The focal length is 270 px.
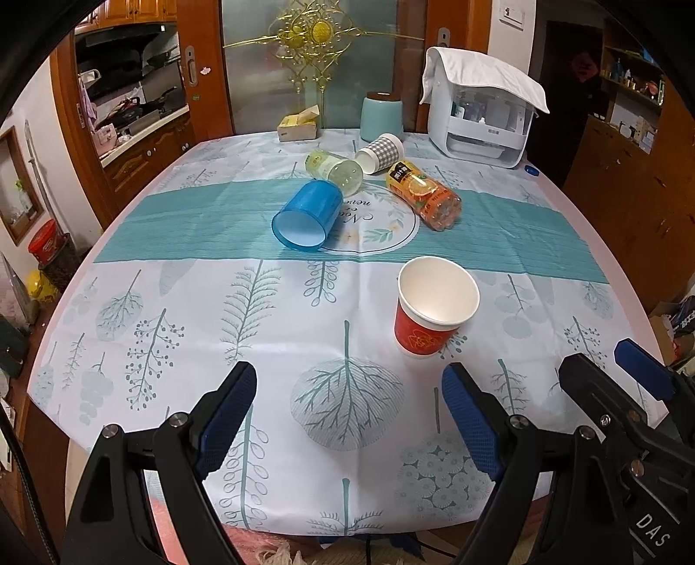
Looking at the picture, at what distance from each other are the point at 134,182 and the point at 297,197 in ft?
4.819

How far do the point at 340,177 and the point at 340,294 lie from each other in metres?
0.214

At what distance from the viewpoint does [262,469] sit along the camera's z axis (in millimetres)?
179

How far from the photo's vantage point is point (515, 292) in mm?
303

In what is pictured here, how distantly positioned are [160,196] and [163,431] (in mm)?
596

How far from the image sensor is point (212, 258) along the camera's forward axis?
33.2cm

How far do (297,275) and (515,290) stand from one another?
284 millimetres

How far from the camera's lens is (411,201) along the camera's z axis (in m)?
0.378

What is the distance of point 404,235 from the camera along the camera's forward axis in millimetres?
366

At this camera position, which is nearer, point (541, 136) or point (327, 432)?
point (327, 432)

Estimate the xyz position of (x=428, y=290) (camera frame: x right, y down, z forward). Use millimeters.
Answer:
(70, -4, 219)

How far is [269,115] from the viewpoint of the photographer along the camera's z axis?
0.690 meters

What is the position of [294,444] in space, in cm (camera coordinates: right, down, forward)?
(-4.3, 12.4, 19.5)

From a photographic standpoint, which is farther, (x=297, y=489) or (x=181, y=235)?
(x=181, y=235)

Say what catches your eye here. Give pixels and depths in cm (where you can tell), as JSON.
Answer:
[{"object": "red paper cup", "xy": [430, 318], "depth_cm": 18.8}, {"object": "white towel", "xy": [486, 70]}, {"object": "pale teal canister", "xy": [382, 118], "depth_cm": 54.7}, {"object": "white dispenser-like appliance", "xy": [482, 126], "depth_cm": 47.8}, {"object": "yellow tissue box", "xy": [298, 126], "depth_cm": 59.1}, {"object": "orange juice bottle", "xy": [424, 200], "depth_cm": 35.0}]

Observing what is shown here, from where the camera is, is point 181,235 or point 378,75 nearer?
point 181,235

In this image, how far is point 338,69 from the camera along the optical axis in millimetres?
582

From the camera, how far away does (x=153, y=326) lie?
0.853ft
